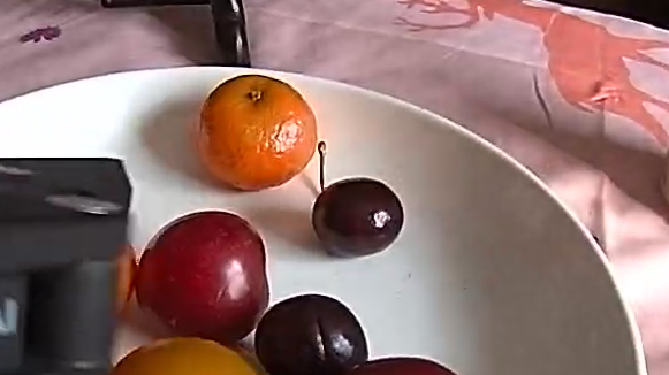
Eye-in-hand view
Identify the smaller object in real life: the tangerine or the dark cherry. The dark cherry.
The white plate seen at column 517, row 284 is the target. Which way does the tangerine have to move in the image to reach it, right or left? Right.
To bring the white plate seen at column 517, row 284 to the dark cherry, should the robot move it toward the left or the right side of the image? Left.
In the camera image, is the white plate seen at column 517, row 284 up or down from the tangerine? Down.
